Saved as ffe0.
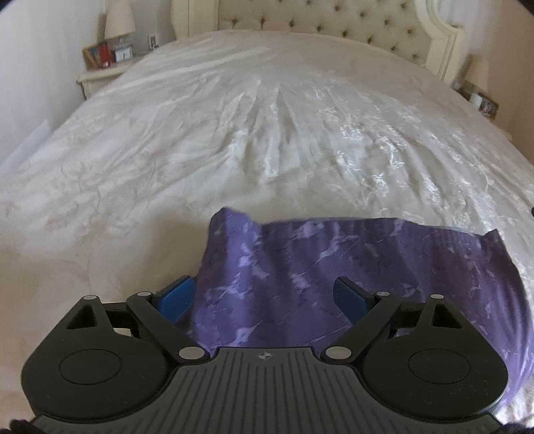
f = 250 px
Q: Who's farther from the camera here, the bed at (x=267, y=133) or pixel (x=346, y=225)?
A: The bed at (x=267, y=133)
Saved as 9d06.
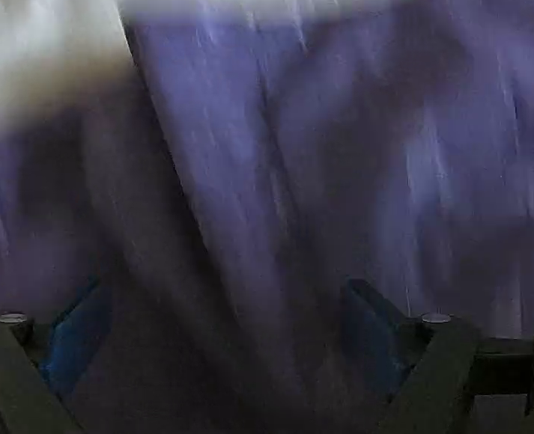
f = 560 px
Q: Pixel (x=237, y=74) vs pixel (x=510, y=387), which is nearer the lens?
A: Pixel (x=510, y=387)
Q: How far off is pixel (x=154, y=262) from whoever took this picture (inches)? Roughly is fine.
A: About 7 inches
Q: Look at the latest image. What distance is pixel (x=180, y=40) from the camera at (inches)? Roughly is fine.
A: About 9 inches
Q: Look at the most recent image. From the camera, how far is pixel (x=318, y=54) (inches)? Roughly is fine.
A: About 9 inches
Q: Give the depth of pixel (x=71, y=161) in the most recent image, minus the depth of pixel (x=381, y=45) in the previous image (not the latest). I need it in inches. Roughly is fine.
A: -33 inches
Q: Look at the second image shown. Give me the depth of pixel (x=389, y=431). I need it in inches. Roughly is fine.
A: About 3 inches
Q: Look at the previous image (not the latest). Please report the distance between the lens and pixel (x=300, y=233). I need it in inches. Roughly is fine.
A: About 11 inches
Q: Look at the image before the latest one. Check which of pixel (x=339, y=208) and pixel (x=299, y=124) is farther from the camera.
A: Pixel (x=299, y=124)
